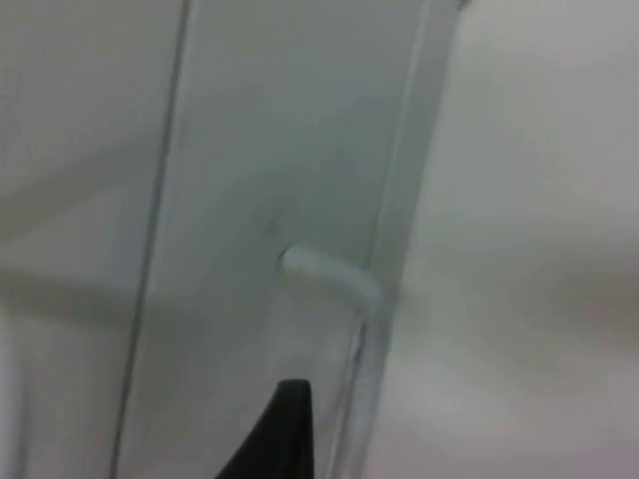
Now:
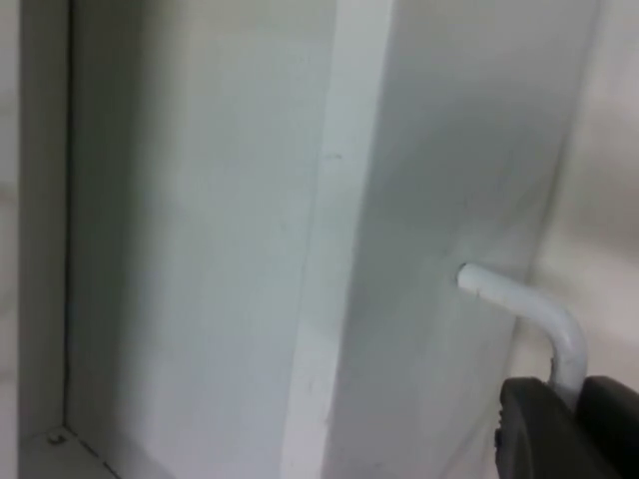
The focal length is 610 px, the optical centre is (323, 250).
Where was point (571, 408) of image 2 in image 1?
on the gripper
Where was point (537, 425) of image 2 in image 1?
on the gripper
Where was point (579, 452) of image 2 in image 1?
on the gripper
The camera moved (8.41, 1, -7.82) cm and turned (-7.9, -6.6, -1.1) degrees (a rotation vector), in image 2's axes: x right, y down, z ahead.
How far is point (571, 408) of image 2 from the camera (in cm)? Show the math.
Same point in image 1: it moves with the camera, so can't triangulate
Estimated depth ≈ 11.5 cm
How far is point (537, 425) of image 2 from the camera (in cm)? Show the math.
Same point in image 1: it moves with the camera, so can't triangulate
Estimated depth ≈ 9.6 cm
